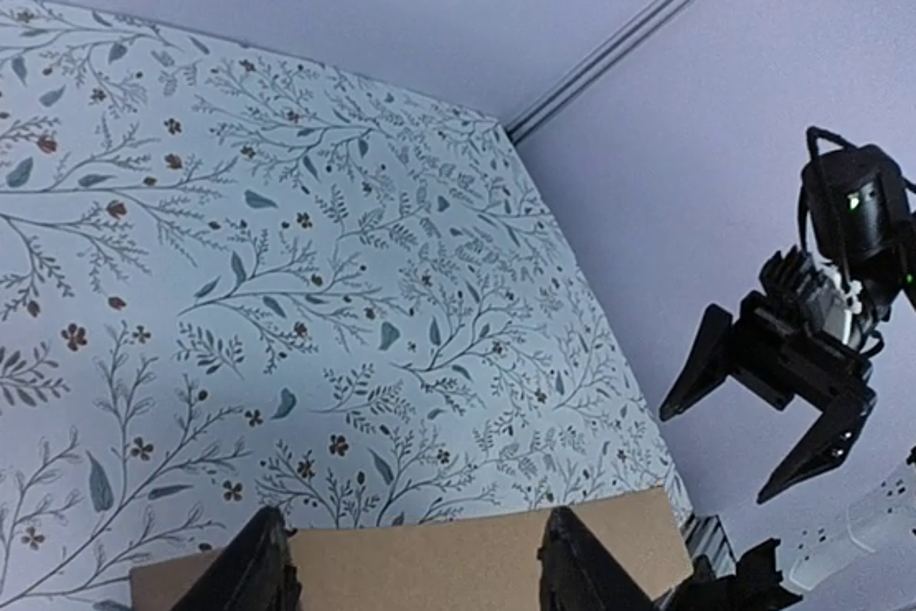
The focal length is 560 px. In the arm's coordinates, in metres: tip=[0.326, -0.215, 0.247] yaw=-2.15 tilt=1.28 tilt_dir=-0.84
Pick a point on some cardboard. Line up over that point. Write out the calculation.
Cardboard: at (443, 587)
Going straight down, the gripper lands at: (108, 585)
Offset right in the picture: about 0.066 m
Offset up in the picture: about 0.004 m
Picture right, in the arm's axes = (cos(yaw), sin(yaw)) = (cos(-2.15), sin(-2.15)) = (-0.547, -0.837)
Picture up, in the arm's axes = (-sin(yaw), cos(yaw)) = (0.837, -0.547)
Move = offset right * picture right + offset up * picture up = 0.066 * (-0.547, -0.837) + 0.004 * (0.837, -0.547) = (-0.033, -0.057) m
Goal = tip + move = (0.326, -0.215) + (-0.033, -0.057) = (0.293, -0.272) m
Distance to move = sqrt((-0.033)^2 + (-0.057)^2) = 0.066 m
Already lined up (within 0.02 m)? 0.066 >= 0.02, so no
